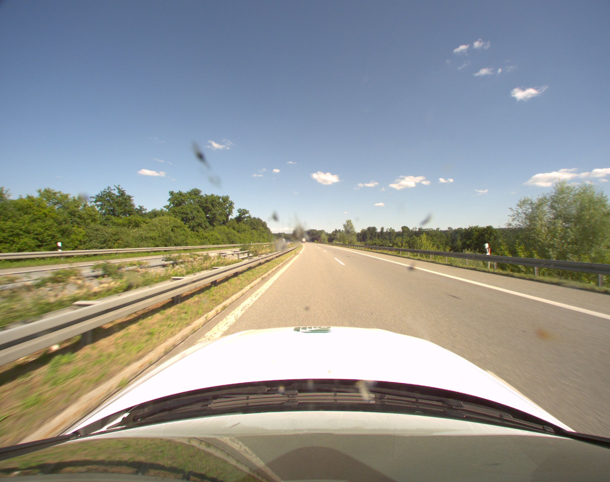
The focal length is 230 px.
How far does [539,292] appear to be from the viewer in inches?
246

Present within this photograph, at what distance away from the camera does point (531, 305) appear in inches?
200

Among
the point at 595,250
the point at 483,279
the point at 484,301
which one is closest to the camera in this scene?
the point at 484,301

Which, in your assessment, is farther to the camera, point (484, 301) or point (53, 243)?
point (53, 243)

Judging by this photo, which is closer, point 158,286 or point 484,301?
point 158,286

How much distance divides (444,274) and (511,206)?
9719mm

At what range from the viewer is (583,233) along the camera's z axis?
38.9 feet

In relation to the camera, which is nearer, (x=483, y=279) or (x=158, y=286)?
(x=158, y=286)

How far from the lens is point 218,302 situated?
5.36 metres

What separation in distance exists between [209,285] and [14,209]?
1816 cm

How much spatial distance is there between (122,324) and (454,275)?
1059 centimetres

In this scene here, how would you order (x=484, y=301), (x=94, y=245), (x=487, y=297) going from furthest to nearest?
(x=94, y=245) → (x=487, y=297) → (x=484, y=301)

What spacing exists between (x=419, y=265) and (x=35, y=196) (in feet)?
89.3

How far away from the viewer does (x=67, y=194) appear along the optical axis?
59.5 ft

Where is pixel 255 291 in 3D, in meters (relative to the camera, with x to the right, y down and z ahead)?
(-1.65, 1.56, 7.02)

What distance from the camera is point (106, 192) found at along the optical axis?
38098mm

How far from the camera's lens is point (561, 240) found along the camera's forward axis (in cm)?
1194

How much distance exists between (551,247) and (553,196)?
4.05 meters

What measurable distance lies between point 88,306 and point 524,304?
26.6ft

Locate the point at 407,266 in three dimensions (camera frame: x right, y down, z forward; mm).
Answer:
(5489, 1483, 12778)

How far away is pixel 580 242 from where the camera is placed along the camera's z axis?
12.5m

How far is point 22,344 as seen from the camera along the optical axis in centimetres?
208

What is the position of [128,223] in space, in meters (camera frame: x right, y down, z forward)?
(-23.72, -2.06, 29.98)
